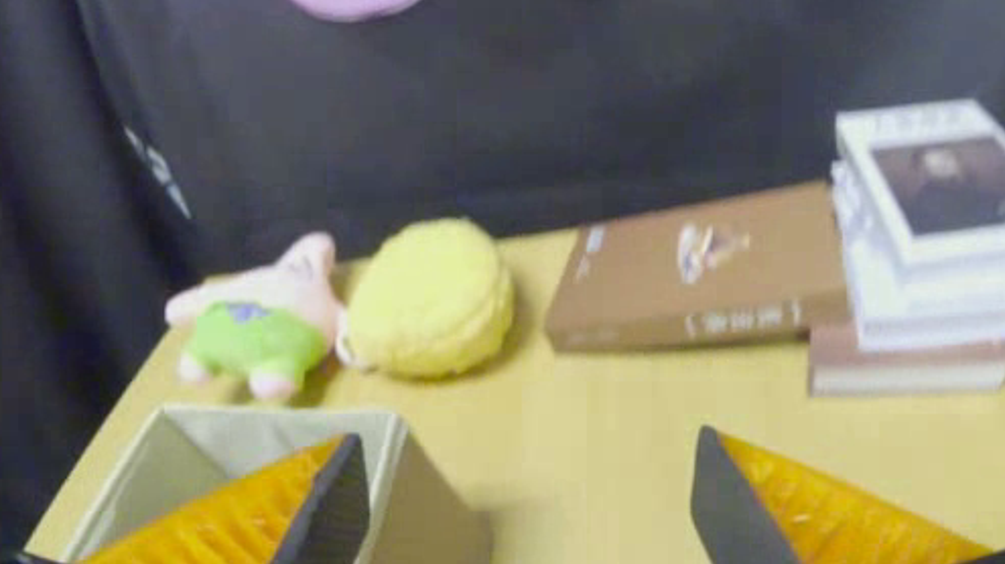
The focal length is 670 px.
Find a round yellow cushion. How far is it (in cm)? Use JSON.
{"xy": [427, 325], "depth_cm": 57.4}
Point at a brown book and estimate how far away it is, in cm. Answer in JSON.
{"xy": [725, 268], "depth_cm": 57.8}
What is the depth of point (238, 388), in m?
0.66
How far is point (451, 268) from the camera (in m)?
0.62
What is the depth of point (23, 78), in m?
0.78
